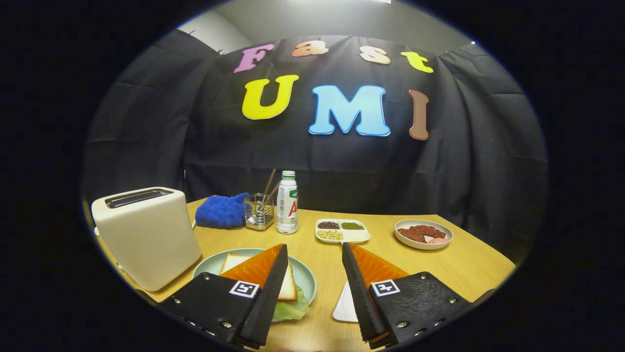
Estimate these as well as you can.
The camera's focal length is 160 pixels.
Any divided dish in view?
yes
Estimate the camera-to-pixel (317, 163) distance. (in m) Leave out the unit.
0.678
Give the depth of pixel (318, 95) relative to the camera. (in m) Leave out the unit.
0.644
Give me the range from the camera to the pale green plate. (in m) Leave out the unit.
0.207
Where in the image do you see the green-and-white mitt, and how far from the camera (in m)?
not in the image
